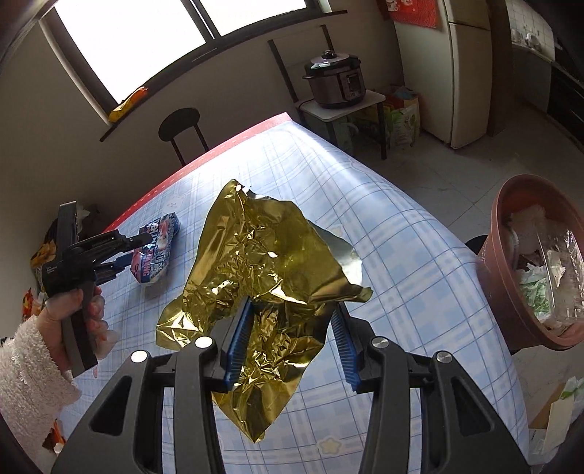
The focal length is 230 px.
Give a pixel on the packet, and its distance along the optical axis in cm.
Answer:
[155,252], 29.1 cm

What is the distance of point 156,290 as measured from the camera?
10.89 inches

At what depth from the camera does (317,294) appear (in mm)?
91

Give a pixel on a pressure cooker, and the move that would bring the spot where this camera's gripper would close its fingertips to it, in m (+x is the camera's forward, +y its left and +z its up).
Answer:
(334, 80), offset (0.672, -0.194, 0.761)

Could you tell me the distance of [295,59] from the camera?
962mm

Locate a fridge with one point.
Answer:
(464, 69)

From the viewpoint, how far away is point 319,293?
0.296ft

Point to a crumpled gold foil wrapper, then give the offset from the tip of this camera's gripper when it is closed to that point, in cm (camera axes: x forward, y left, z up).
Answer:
(263,263), offset (-1.5, 1.5, 2.6)

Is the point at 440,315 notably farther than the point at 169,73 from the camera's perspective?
No

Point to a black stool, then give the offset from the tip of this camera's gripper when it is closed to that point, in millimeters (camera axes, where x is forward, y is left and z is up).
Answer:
[181, 126], offset (739, 520, 587)

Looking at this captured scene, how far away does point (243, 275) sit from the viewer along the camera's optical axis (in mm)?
120

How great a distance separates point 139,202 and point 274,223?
519 mm

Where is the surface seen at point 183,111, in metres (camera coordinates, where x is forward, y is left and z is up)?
(0.811, 0.492, 0.597)

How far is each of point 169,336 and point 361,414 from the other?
0.15 metres

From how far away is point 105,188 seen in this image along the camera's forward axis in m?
1.00

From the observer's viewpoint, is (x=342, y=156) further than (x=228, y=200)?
Yes

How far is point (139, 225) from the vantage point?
39.8cm

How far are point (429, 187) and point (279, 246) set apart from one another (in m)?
1.24

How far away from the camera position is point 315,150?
0.28 meters

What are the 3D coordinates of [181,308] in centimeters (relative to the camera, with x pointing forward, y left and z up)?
(13.9, 7.6, -4.6)

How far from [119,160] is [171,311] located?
1318mm

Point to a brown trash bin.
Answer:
(511, 270)
